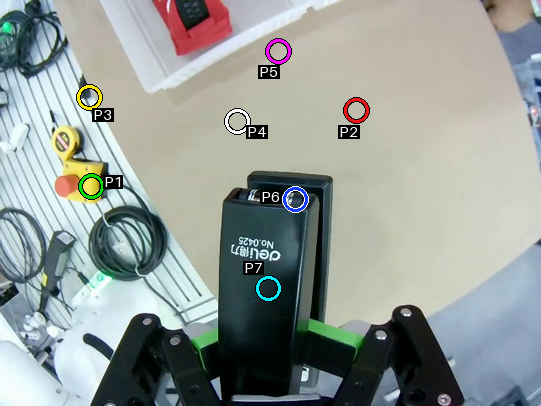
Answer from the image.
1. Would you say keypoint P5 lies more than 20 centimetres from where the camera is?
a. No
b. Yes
b. Yes
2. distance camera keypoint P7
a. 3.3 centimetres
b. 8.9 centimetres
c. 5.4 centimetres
b. 8.9 centimetres
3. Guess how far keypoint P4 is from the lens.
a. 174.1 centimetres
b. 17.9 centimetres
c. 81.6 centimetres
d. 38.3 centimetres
d. 38.3 centimetres
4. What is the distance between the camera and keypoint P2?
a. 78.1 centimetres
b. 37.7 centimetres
b. 37.7 centimetres
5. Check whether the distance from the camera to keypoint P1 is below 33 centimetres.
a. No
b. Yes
a. No
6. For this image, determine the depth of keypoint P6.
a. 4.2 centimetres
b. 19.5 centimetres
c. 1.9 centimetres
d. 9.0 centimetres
d. 9.0 centimetres
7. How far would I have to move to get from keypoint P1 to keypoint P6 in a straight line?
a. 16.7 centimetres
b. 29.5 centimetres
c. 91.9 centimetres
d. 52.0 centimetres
d. 52.0 centimetres
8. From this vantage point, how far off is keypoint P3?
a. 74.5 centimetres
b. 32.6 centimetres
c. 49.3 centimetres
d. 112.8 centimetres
c. 49.3 centimetres
